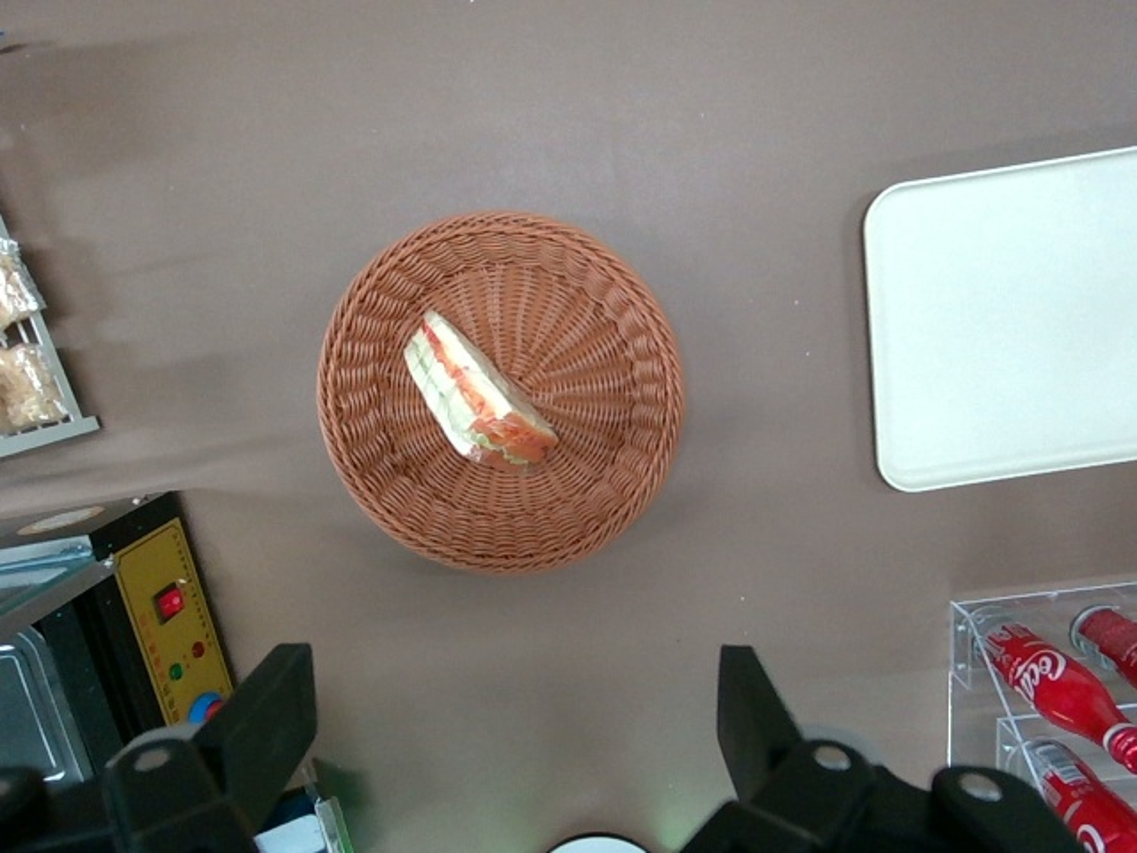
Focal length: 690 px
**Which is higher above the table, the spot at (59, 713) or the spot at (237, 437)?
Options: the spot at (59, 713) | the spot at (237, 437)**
the spot at (59, 713)

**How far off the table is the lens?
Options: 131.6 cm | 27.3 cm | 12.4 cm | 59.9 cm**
59.9 cm

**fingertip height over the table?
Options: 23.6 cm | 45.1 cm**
45.1 cm

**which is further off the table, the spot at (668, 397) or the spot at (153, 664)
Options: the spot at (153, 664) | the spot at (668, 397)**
the spot at (153, 664)

